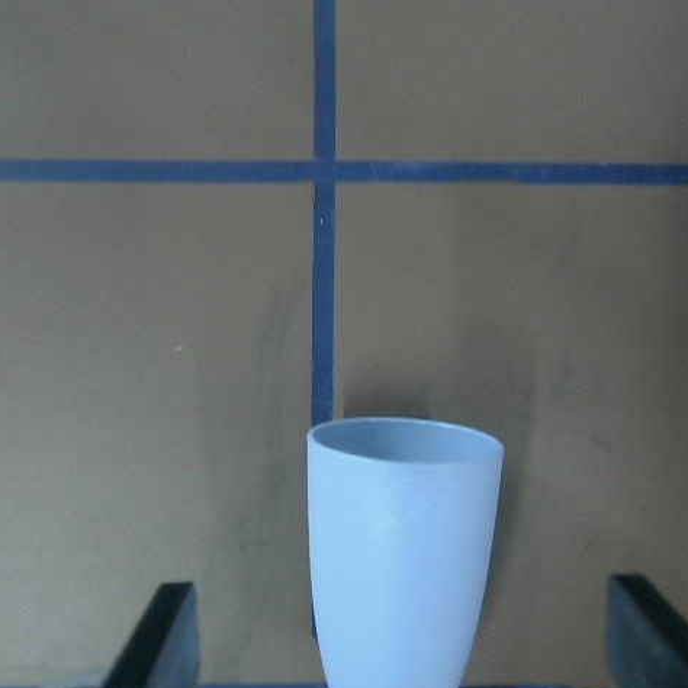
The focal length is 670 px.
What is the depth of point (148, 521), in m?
0.30
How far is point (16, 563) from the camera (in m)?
0.30
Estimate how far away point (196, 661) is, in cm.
14.7
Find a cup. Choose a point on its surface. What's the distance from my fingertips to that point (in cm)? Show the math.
Where the fingertips would meet: at (396, 593), depth ≈ 16.0 cm
Cup: at (402, 574), depth ≈ 24.3 cm
Forward = object depth - fingertip depth = 24.3 - 16.0 = 8.3 cm
Right of the fingertips ≈ 0.8 cm
Down from the fingertips ≈ 2.3 cm
Total distance = √(forward² + right² + down²) = √(8.3² + 0.8² + 2.3²) = 8.6 cm
